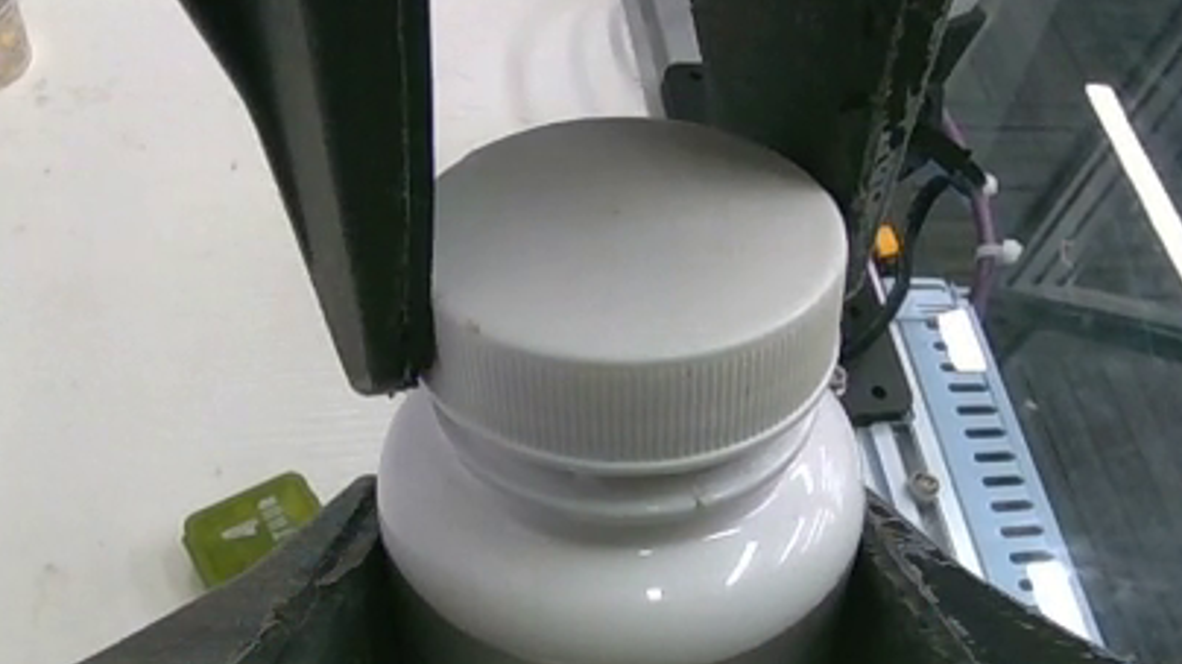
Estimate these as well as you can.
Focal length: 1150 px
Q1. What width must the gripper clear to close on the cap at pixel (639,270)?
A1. I'd say 3.4 cm.

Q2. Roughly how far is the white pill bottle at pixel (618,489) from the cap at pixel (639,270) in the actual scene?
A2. ~1.8 cm

